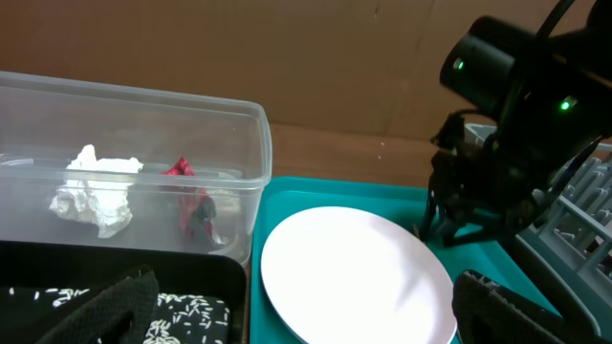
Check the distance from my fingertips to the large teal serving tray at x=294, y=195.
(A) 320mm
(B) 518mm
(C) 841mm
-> (A) 320mm
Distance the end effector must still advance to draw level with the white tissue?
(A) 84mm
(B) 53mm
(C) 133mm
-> (C) 133mm
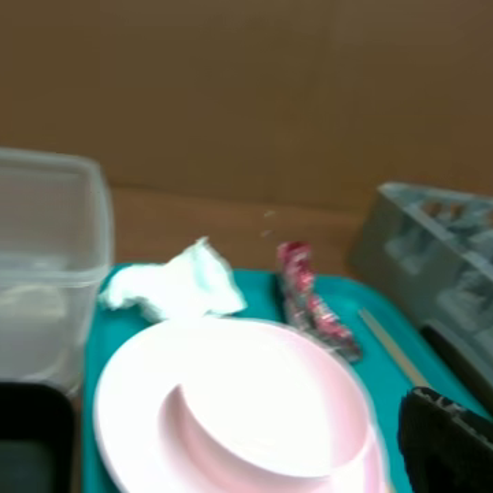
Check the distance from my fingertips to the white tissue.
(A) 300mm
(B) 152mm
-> (A) 300mm
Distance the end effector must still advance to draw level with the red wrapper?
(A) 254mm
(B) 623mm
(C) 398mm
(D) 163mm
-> (A) 254mm
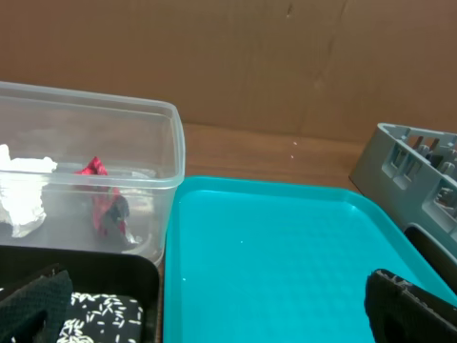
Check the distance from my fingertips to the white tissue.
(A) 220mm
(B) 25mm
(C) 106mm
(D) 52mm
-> (A) 220mm
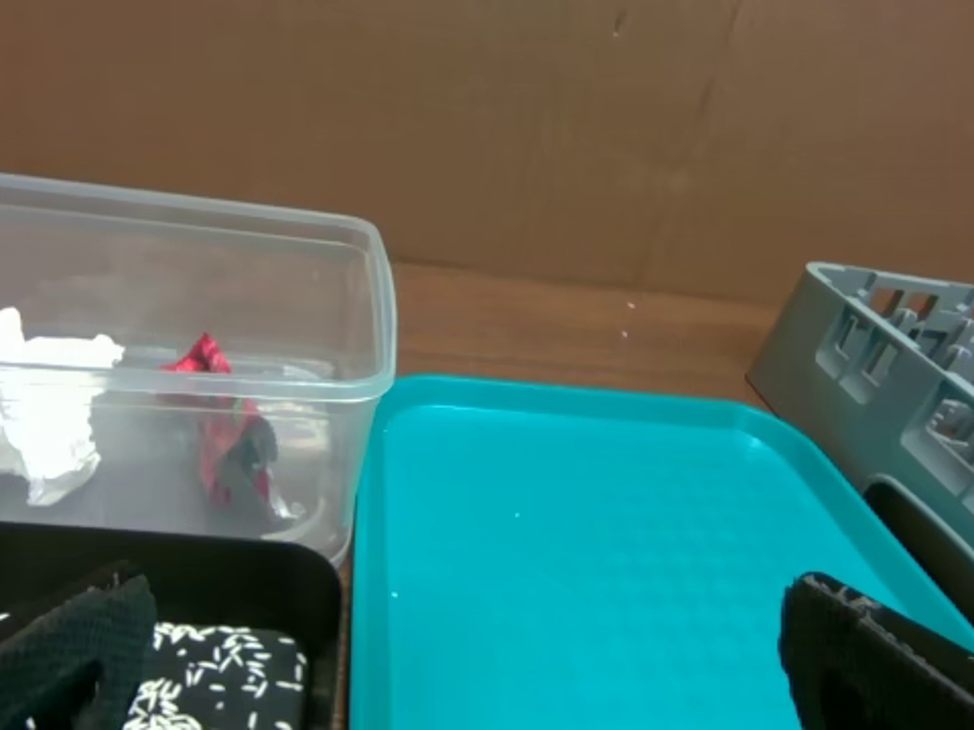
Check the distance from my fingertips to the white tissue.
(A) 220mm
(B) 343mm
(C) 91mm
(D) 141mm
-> (A) 220mm
